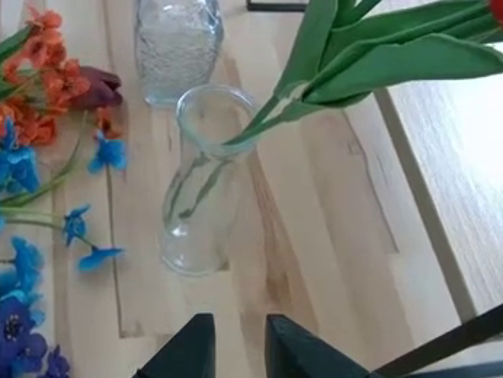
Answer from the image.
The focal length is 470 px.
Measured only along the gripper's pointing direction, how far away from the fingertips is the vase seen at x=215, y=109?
175 mm

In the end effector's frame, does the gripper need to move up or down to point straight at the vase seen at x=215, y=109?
up

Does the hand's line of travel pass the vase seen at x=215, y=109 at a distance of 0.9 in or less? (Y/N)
N

